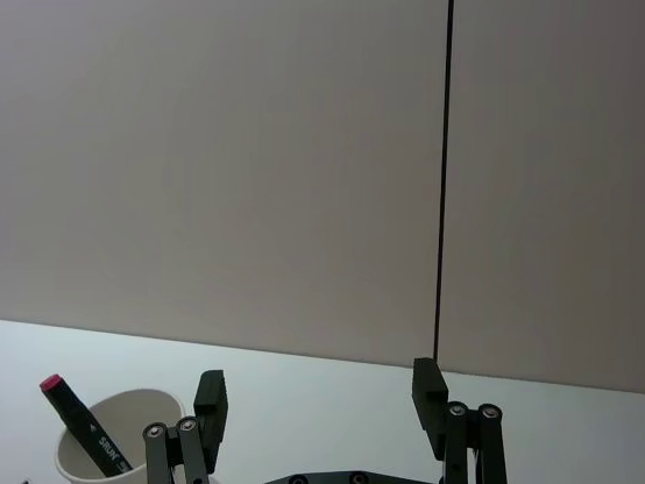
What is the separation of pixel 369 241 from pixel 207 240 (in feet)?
0.709

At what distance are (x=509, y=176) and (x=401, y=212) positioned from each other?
0.123m

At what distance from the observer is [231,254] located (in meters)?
0.610

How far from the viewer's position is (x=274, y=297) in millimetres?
620

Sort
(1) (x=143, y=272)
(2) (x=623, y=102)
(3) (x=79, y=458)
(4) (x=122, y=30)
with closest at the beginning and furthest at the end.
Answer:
(3) (x=79, y=458)
(2) (x=623, y=102)
(4) (x=122, y=30)
(1) (x=143, y=272)

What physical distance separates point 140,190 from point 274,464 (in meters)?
0.381

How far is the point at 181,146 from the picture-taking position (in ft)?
1.854

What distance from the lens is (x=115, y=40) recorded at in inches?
20.91

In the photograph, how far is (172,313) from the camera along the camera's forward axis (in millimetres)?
669

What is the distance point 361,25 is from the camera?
1.546 ft

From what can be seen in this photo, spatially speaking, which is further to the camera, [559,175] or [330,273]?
[330,273]

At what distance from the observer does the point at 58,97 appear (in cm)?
56.9

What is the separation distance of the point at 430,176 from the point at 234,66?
25.3cm

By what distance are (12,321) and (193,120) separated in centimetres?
49.0

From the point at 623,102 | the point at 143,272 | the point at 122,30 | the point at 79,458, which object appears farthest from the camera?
the point at 143,272

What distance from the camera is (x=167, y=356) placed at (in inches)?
25.57

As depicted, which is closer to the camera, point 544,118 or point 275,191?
point 544,118

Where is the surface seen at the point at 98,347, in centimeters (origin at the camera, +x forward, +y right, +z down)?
(67.1, -33.4, 15.7)

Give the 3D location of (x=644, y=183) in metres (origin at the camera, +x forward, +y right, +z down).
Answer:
(0.471, 0.329, -0.060)

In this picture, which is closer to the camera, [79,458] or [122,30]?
[79,458]

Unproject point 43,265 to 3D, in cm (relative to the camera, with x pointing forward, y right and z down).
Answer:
(68.9, -42.8, 3.7)

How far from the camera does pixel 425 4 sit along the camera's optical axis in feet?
1.483

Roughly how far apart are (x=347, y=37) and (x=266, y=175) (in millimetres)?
181
